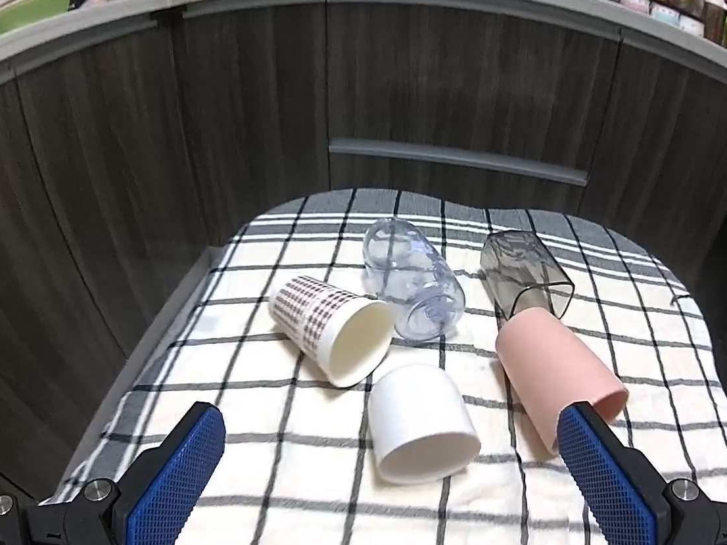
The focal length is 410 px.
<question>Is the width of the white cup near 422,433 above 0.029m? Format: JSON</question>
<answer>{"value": true}</answer>
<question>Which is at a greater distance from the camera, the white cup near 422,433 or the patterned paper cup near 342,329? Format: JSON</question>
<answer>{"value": "patterned paper cup"}</answer>
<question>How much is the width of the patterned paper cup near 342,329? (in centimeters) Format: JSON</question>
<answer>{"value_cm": 6.2}</answer>
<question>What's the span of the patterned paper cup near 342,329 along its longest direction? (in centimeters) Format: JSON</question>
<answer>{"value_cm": 10.0}</answer>
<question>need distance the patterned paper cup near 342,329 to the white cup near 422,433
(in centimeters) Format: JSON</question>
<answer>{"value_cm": 10.0}</answer>
